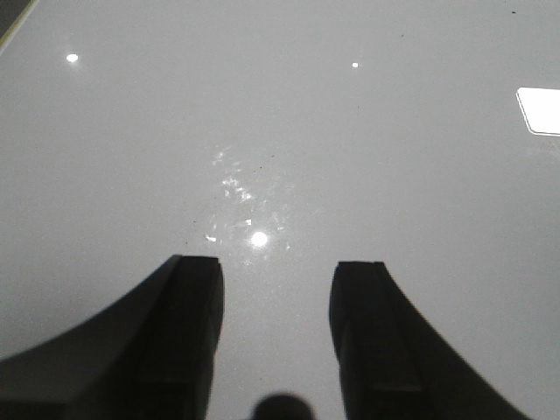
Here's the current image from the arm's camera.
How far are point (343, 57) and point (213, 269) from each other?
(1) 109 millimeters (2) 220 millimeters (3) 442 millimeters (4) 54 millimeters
3
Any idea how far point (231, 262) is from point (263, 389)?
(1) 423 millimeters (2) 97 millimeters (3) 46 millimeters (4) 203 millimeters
2
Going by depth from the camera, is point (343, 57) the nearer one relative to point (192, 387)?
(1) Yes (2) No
2
